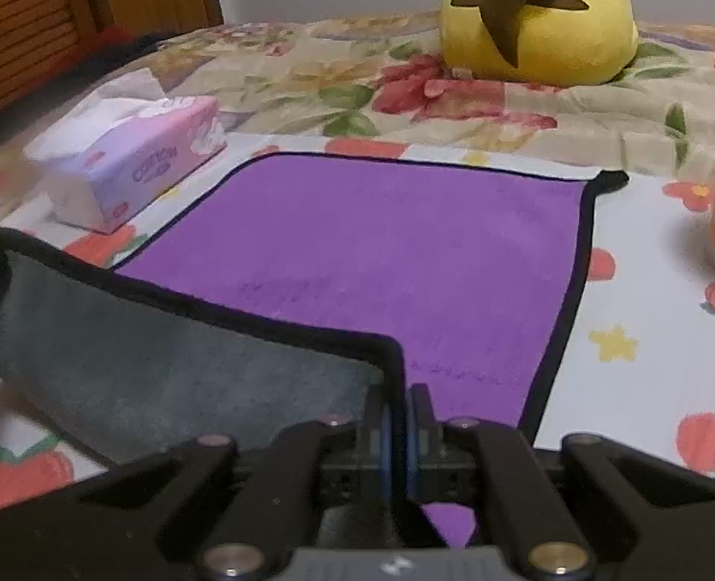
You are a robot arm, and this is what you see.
Say the depth of the spot at pixel (536, 276). In cm, please. Round it.

~29 centimetres

Say the depth of the spot at pixel (62, 336). In cm, please. Round it.

~20 centimetres

Say the depth of the spot at pixel (349, 61). In cm, please. Round it.

~77 centimetres

